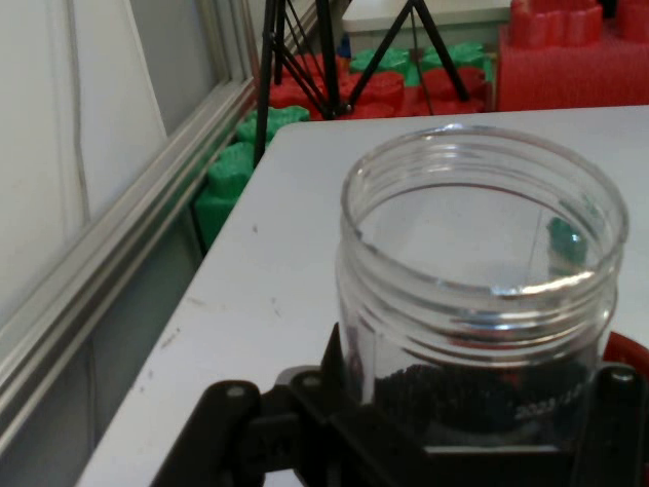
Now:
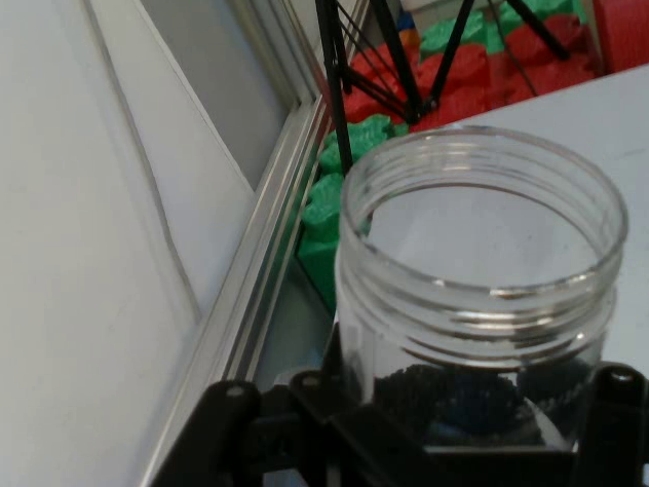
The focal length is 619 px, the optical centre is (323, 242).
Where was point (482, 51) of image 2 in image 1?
[400, 80]
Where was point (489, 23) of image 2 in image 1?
[411, 60]
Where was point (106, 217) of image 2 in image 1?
[24, 99]
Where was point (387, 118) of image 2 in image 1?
[306, 111]
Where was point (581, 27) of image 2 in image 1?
[485, 81]
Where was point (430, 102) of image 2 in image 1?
[346, 106]
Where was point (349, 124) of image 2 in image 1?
[271, 108]
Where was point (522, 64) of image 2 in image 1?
[430, 96]
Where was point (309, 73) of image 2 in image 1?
[246, 56]
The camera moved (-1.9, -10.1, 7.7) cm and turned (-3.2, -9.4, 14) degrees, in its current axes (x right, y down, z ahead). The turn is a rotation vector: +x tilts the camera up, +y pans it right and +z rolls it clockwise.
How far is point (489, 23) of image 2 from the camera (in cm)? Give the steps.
Same point in image 1: (411, 60)
Lens distortion: small
With the camera's turn undone = (411, 60) rotated by (3.2, 9.4, -14) degrees = (465, -14)
Shift in y = -14 - 23 = -37 px
Pixels from centre = -14 - 242 = -256 px
Depth = (focal length × move down - pixels from centre × move ahead) / shift = (619 × (-10.1) - (-256) × 7.7) / (-37) = (-6251.9 - (-1971.2)) / (-37) = -4280.7 / (-37) = 115.7 cm
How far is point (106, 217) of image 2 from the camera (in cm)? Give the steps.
Same point in image 1: (24, 99)
Lens distortion: small
With the camera's turn undone = (24, 99) rotated by (3.2, 9.4, -14) degrees = (110, 134)
Shift in y = 134 - 217 = -83 px
Pixels from centre = 134 - 242 = -108 px
Depth = (focal length × move down - pixels from centre × move ahead) / shift = (619 × (-10.1) - (-108) × 7.7) / (-83) = (-6251.9 - (-831.6)) / (-83) = -5420.3 / (-83) = 65.3 cm
